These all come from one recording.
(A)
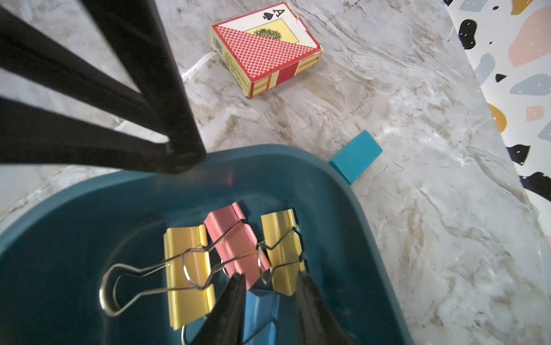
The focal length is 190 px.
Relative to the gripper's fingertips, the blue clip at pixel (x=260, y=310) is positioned 7 millimetres left, 39 millimetres down and 9 millimetres forward.
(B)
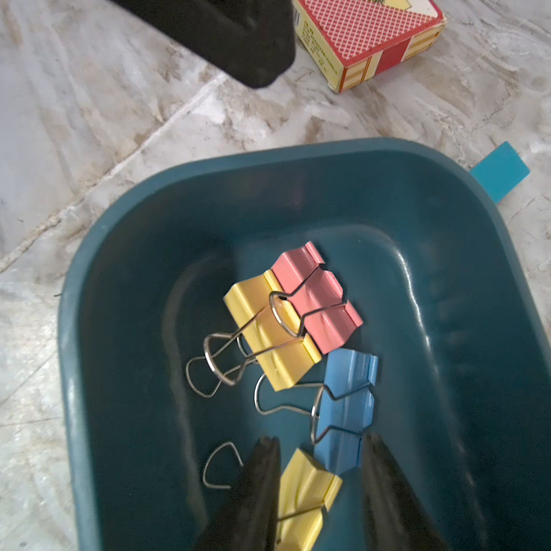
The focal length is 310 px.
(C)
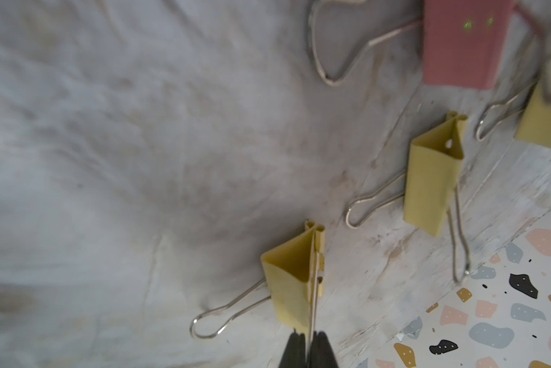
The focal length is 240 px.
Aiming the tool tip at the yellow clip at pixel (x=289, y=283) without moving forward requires 8 millimetres left and 20 millimetres up.
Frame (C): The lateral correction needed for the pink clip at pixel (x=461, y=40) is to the right.
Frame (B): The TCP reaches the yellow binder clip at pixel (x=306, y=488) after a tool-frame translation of 8 millimetres left, 55 millimetres down and 22 millimetres forward.
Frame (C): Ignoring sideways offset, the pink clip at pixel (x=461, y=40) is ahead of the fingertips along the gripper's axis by 15 millimetres.
